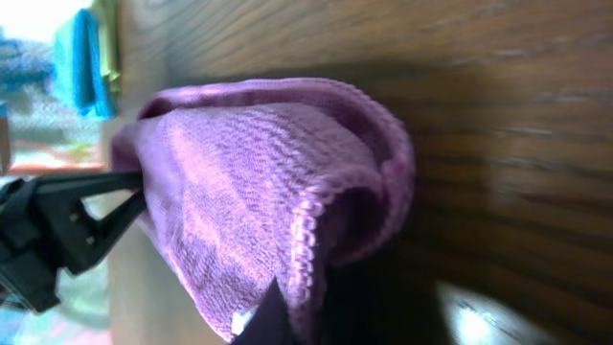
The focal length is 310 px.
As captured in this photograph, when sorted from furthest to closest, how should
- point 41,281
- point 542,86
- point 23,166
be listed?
point 23,166 → point 41,281 → point 542,86

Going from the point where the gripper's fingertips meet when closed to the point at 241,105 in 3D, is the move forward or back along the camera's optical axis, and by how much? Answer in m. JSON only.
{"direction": "forward", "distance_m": 0.036}

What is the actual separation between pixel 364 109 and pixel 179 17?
18.3cm

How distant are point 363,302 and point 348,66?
0.07 meters

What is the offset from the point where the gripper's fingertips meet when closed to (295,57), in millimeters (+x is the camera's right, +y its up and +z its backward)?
(-3, 73, -9)

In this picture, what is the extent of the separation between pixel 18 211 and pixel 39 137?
2.788 ft

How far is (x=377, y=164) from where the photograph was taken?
0.253 ft

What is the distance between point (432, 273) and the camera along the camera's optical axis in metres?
0.07

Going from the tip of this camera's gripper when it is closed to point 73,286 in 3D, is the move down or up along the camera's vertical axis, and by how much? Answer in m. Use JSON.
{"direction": "down", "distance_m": 0.316}

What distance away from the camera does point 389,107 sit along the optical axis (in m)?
0.07

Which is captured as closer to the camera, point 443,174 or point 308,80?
point 443,174

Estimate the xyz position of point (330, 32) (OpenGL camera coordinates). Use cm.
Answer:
(0.8, 4.0, -9.0)

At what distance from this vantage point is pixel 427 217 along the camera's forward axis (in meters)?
0.07

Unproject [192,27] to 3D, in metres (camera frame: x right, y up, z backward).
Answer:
(-0.067, 0.087, -0.186)

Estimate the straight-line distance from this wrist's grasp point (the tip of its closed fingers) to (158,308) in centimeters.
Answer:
27.7

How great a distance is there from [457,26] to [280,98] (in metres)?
0.06

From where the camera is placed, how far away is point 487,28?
0.06 m

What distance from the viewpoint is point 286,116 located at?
9.4cm

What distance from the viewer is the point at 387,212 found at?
7.3cm

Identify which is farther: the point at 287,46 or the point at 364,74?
the point at 287,46

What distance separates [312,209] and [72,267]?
22.2 cm

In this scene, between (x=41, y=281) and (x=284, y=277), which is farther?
(x=41, y=281)

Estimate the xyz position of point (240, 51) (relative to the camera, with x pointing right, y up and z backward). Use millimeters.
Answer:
(-27, 52, -136)

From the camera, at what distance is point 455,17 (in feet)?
0.20

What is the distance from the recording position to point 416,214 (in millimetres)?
71

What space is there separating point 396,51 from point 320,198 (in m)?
0.04

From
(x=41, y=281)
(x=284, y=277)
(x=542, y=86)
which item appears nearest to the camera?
(x=542, y=86)
